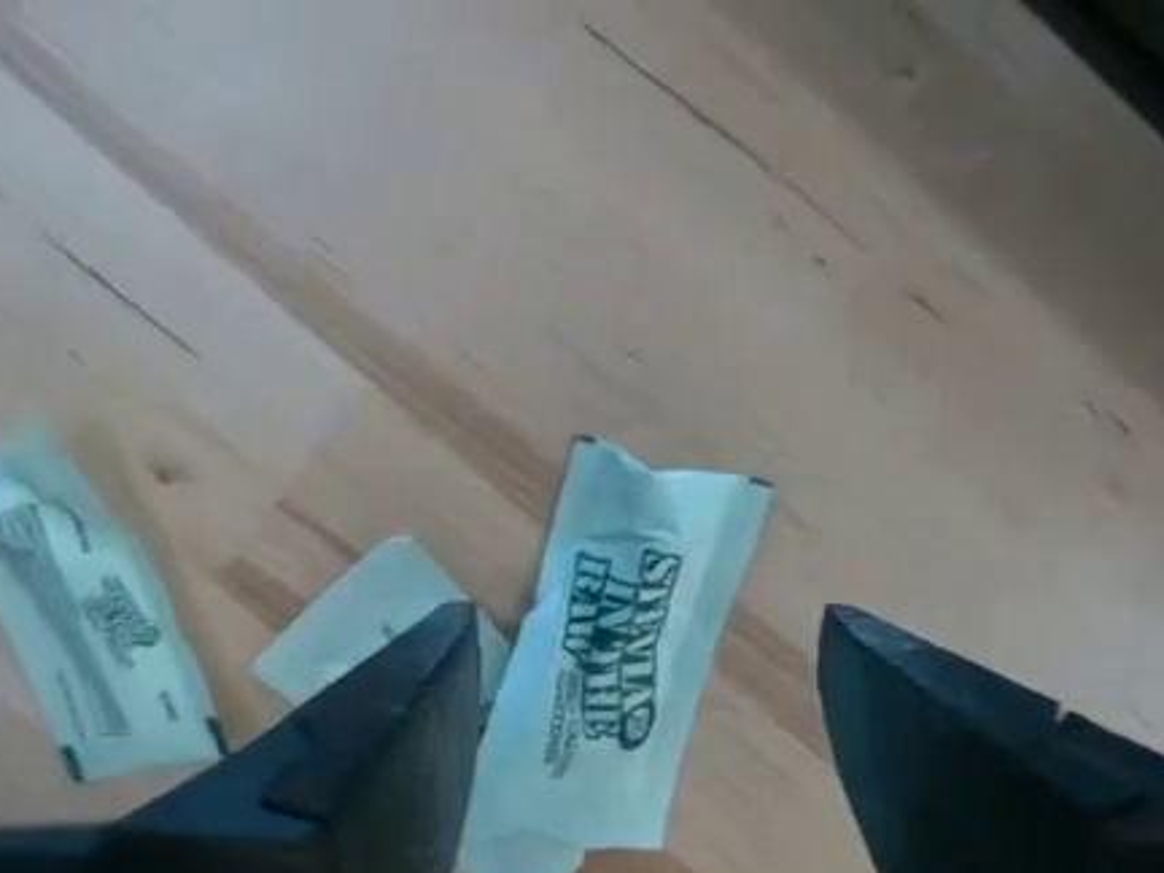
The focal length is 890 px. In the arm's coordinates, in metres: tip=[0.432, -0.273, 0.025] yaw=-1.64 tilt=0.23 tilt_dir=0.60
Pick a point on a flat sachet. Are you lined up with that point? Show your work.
Flat sachet: at (618, 648)
Where the gripper would land: (671, 577)
Error right in the image ≈ -0.008 m
Error up in the image ≈ -0.011 m
Image right, in the arm's axes = (cos(yaw), sin(yaw)) = (cos(-1.64), sin(-1.64)) = (-0.069, -0.998)
Image up, in the arm's axes = (-sin(yaw), cos(yaw)) = (0.998, -0.069)
Move = error right × image right + error up × image up = -0.008 × (-0.069, -0.998) + (-0.011) × (0.998, -0.069) = (-0.010, 0.009) m
Target = tip + move = (0.432, -0.273) + (-0.010, 0.009) = (0.422, -0.264) m
Distance to move = √((-0.010)² + 0.009²) = 0.013 m
Lined up (within 0.02 m)? 0.013 < 0.02, so yes
